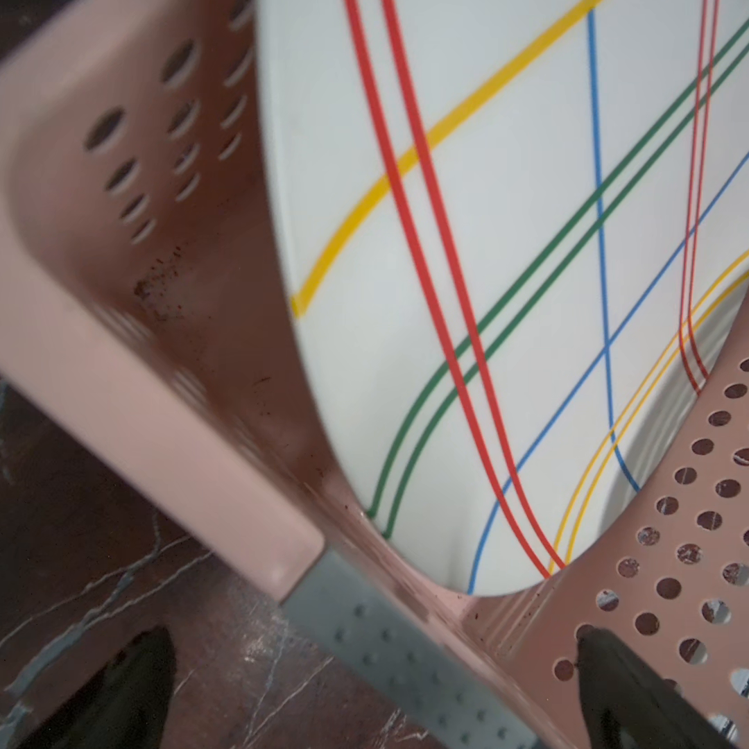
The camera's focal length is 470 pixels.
### plate visible?
yep

### Range to the grey studded strip located at (428, 677) in m?
Estimated at 0.075 m.

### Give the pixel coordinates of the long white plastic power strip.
I don't see any long white plastic power strip in this image.

